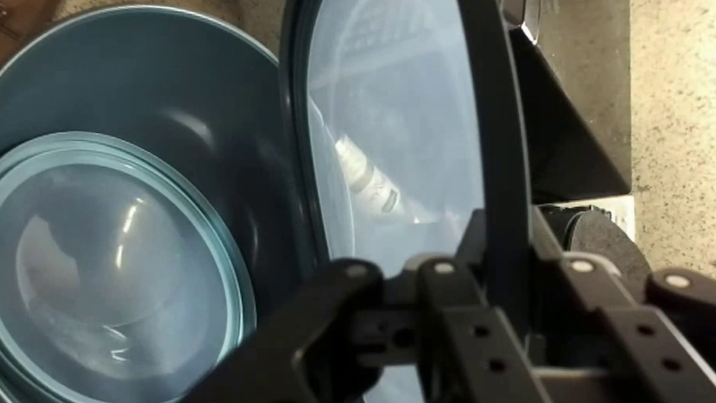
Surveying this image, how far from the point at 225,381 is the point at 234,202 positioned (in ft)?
1.407

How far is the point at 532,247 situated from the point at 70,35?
11.43 inches

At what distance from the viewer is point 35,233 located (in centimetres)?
38.2

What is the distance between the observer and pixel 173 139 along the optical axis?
1.556ft

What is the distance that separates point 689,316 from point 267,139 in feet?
1.361

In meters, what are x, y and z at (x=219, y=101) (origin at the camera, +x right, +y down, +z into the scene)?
(-0.110, -0.080, 0.470)

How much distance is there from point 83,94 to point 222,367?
337mm

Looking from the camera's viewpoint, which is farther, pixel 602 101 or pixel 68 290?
pixel 602 101

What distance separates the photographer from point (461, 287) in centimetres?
11.8

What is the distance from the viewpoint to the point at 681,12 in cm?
78.2

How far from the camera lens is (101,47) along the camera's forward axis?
0.360 meters

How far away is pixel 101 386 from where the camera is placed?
37.9cm

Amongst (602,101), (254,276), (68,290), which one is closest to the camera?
(68,290)

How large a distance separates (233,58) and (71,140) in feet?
0.408

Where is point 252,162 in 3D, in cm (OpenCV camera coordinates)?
(-9.0, -3.4, 50.4)

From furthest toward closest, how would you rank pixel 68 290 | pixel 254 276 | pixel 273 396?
pixel 254 276 > pixel 68 290 > pixel 273 396

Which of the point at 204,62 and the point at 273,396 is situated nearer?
the point at 273,396

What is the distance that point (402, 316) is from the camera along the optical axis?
120 millimetres

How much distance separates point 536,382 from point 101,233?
1.333ft

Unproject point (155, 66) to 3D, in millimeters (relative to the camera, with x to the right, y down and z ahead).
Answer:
(-140, -94, 411)

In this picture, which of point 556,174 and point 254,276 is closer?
point 254,276

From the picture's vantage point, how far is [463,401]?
0.280 feet

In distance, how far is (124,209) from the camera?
450 mm
